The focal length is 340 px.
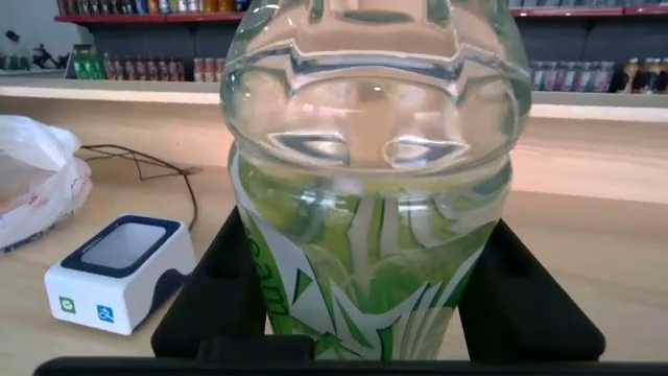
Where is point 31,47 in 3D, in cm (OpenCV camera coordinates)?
(-247.3, -115.2, 280.3)

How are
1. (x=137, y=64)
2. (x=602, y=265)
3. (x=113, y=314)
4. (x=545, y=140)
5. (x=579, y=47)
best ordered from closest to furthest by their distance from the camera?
(x=113, y=314) < (x=602, y=265) < (x=545, y=140) < (x=579, y=47) < (x=137, y=64)

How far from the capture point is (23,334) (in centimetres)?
33.8

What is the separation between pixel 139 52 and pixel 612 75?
2.663 m

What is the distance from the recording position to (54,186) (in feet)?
1.648

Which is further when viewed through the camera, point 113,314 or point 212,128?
point 212,128

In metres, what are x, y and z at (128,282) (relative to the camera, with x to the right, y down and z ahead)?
(-0.186, 0.087, 0.311)

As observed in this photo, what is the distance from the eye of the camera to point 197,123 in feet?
2.353

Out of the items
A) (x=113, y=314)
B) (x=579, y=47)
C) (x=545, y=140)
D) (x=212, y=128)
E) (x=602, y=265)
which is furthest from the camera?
(x=579, y=47)

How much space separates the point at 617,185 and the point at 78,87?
97.9 cm

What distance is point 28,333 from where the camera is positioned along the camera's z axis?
34.0 centimetres

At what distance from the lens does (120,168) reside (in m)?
0.730

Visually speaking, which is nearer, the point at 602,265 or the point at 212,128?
the point at 602,265

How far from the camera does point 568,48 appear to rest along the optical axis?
5.606ft

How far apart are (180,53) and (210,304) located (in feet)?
8.076

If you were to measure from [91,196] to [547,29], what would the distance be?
2018 millimetres

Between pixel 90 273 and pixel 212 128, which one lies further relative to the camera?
pixel 212 128

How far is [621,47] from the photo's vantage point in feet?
5.498

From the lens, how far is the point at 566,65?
1.627 meters

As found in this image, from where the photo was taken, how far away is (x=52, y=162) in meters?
0.576

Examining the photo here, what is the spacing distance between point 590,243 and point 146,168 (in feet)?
2.634

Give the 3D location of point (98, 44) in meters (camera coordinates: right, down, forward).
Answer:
(-1.514, -0.927, 2.203)

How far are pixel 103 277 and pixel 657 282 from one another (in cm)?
60.1
